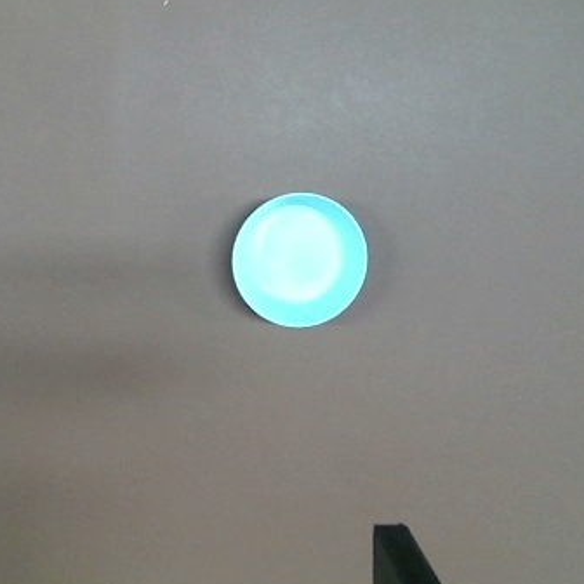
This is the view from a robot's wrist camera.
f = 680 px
Teleop here, how wide is the blue bowl at pixel column 301, row 261 so I can set the jaws? Tell me briefly. Answer: Approximately 12.4 centimeters.
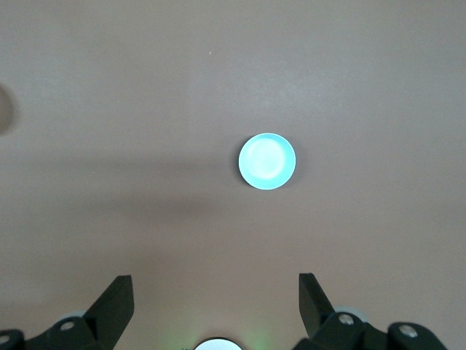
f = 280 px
Teleop here, how wide is the light blue bowl at pixel column 268, row 162 so I can set the jaws? Tell me briefly. Answer: Approximately 12.5 centimeters.
